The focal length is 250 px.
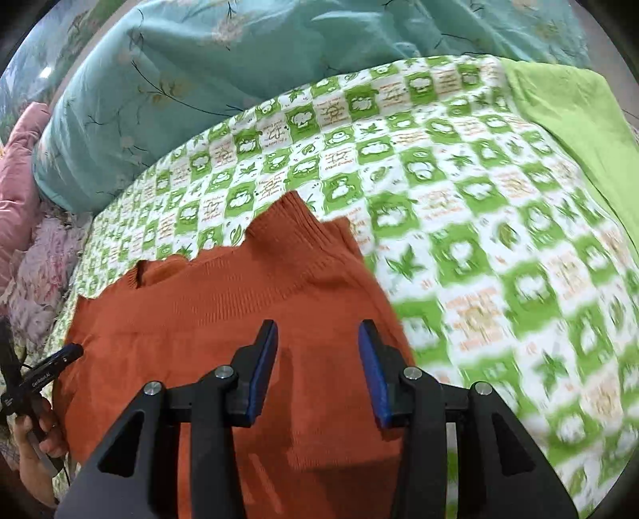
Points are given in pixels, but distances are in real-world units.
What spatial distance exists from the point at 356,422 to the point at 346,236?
0.359 ft

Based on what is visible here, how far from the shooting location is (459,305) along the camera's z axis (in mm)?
125

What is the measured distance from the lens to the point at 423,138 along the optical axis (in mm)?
208

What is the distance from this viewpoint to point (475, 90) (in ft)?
0.66

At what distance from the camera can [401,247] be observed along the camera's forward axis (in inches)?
6.39

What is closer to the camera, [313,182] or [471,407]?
[471,407]

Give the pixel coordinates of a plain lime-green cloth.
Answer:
(571, 120)

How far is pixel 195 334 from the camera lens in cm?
16.7

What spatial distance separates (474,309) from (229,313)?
0.534 feet

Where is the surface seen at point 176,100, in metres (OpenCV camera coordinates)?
(-0.215, -0.251, 0.267)

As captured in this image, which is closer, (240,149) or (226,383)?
(226,383)

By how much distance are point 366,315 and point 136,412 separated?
0.11m

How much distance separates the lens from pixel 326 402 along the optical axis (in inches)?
4.50

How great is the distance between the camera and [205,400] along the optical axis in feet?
0.20

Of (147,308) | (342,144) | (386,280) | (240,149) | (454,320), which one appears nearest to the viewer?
(454,320)

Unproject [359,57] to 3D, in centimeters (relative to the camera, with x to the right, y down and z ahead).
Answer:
(5.4, -26.7, 22.9)

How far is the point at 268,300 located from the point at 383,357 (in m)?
0.10

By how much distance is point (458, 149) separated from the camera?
18.8cm
